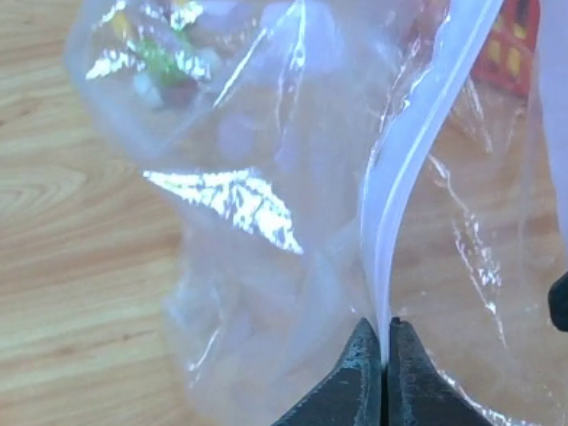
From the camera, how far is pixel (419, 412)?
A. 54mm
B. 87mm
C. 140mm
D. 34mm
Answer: B. 87mm
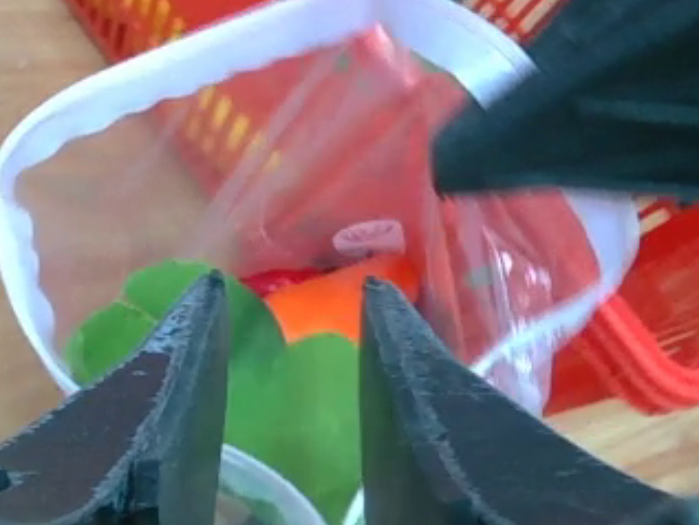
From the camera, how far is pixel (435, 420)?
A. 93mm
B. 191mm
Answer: A. 93mm
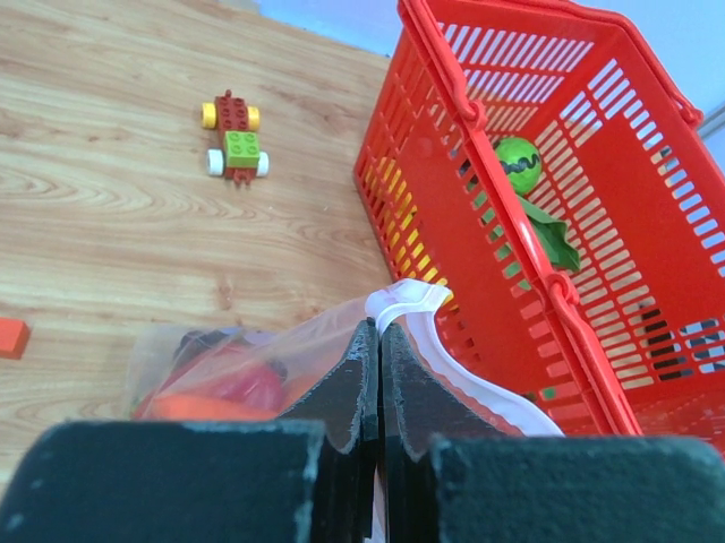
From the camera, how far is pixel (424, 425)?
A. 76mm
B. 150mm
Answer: A. 76mm
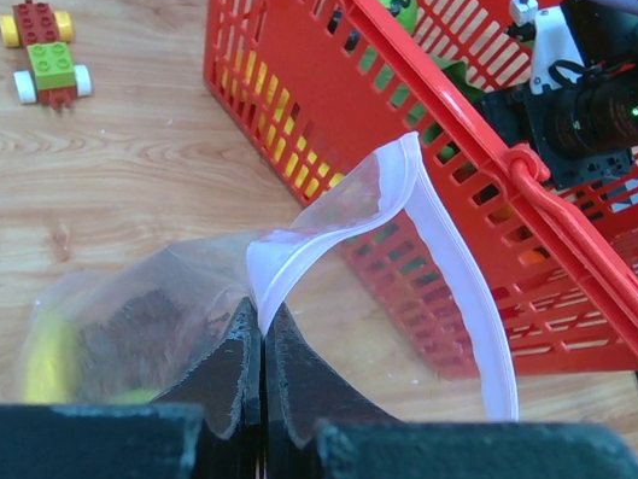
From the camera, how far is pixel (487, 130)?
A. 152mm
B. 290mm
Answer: B. 290mm
